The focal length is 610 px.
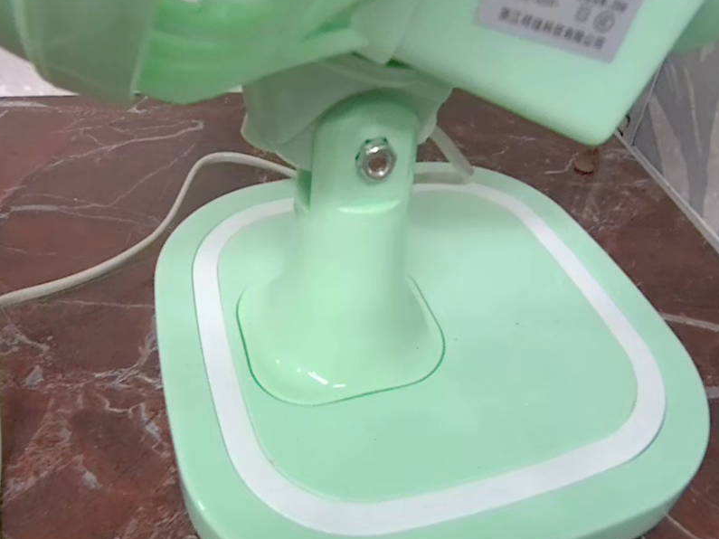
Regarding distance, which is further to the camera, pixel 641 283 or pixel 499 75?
pixel 641 283

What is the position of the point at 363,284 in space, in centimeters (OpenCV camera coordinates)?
(0.1, 0.5, 19.5)

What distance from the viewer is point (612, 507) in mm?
183

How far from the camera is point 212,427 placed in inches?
7.63

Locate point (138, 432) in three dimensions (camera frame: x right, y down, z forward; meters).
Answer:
(-0.079, 0.055, 0.215)

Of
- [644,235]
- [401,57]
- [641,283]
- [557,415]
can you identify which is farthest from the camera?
[644,235]

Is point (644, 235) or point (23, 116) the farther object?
point (23, 116)

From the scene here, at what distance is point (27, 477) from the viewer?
19.9 centimetres

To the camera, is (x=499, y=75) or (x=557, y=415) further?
(x=557, y=415)

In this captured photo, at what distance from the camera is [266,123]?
0.165m

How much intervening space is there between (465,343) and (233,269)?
0.318 feet

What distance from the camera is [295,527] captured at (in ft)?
0.563

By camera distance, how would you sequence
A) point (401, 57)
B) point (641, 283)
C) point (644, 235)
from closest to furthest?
point (401, 57)
point (641, 283)
point (644, 235)

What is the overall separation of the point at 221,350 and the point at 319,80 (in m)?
0.102

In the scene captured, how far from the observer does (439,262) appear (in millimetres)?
259

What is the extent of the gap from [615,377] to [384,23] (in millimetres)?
154

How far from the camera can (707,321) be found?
277 millimetres

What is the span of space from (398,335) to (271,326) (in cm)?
4.5

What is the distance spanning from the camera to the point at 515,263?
0.862 feet

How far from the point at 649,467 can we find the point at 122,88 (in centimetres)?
18.5

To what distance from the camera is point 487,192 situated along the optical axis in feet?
0.982

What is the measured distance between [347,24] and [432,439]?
12.4cm

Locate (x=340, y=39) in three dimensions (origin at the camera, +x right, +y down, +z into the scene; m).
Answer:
(-0.004, -0.042, 0.123)
